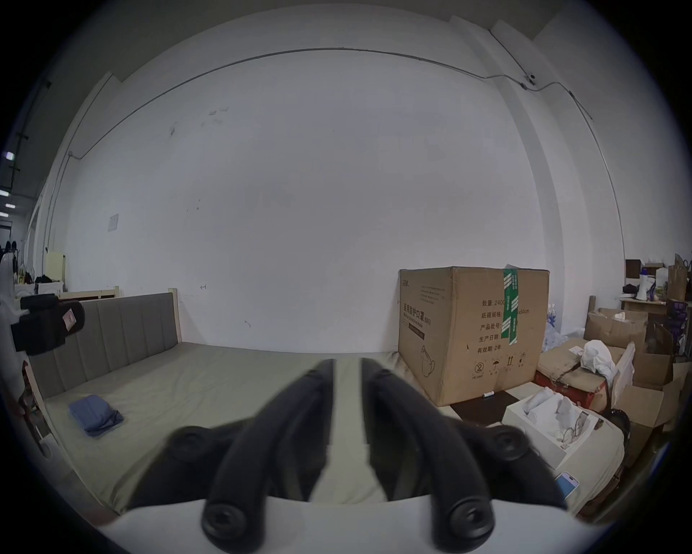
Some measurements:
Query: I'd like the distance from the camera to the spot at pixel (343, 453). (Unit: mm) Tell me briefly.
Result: The camera is separated from the spot at pixel (343, 453) by 398 millimetres.
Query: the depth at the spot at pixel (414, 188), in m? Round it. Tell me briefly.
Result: Seen from the camera, the spot at pixel (414, 188) lies at a depth of 1.17 metres.
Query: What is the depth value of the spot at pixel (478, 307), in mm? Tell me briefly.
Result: The distance from the camera to the spot at pixel (478, 307) is 576 millimetres.
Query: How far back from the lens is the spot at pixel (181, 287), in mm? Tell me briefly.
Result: Seen from the camera, the spot at pixel (181, 287) lies at a depth of 1130 millimetres.
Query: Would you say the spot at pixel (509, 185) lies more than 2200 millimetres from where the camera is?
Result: Nope
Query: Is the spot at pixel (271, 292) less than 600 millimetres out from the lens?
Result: Nope
